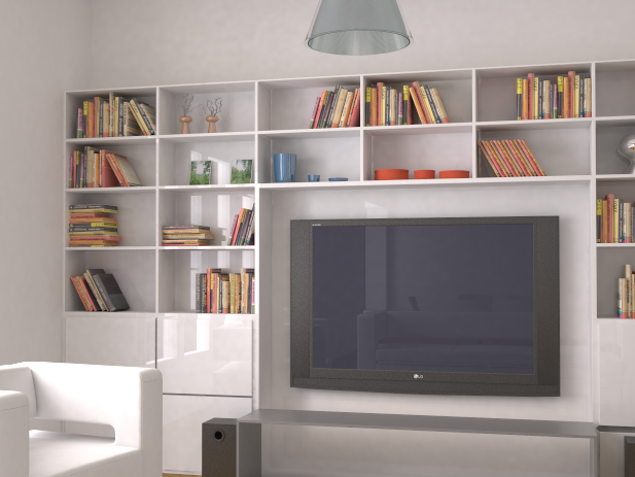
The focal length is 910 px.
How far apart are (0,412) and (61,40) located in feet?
11.1

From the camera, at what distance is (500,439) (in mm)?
5568

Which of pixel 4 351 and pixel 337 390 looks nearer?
pixel 4 351

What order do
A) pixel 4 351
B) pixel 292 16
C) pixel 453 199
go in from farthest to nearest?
pixel 292 16 → pixel 453 199 → pixel 4 351

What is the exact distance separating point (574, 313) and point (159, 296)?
2.58 metres

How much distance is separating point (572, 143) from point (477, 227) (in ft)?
2.48

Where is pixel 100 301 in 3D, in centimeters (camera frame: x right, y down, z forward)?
(-144, 42, 601)

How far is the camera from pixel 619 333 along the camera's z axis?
5142 millimetres

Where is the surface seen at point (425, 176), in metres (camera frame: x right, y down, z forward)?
(0.65, -0.37, 5.54)

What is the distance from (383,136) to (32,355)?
2.59m

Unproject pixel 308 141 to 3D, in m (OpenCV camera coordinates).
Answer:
(-0.06, -0.63, 5.92)

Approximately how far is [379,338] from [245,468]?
3.75 ft

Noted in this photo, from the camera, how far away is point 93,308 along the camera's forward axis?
19.7 ft

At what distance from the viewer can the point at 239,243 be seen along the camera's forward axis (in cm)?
576

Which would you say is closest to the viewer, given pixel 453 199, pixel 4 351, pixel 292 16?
pixel 4 351

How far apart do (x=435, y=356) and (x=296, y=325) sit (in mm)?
899

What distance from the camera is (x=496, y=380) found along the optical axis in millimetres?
5507

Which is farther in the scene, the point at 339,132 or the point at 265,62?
the point at 265,62

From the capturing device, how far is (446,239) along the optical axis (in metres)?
5.61

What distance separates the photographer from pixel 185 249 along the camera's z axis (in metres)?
5.97

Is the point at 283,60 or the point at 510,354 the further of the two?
the point at 283,60

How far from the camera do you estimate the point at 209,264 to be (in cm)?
605

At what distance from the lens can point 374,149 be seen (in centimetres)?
581
